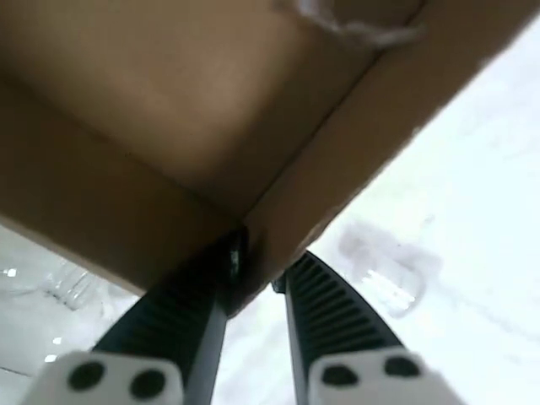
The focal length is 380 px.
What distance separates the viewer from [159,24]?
0.121 m

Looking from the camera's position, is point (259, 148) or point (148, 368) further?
point (259, 148)

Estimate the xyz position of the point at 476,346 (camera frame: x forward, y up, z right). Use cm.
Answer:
(18.0, -6.8, 9.3)

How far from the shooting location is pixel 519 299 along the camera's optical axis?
0.165 meters

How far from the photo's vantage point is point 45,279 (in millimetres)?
189

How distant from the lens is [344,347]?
0.085m

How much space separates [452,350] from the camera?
183 mm

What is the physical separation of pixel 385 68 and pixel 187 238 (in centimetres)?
8.3

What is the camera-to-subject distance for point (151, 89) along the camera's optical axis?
131 millimetres

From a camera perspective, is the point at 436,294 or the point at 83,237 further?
the point at 436,294

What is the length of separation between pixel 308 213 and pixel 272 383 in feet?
0.462

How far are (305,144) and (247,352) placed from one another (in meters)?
0.119

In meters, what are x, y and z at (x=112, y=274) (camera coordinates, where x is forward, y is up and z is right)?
(0.104, -0.019, -0.045)

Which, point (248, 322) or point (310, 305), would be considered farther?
point (248, 322)

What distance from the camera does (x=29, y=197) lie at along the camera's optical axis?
0.104 meters

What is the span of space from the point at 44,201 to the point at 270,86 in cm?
7.6

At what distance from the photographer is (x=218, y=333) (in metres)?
0.104
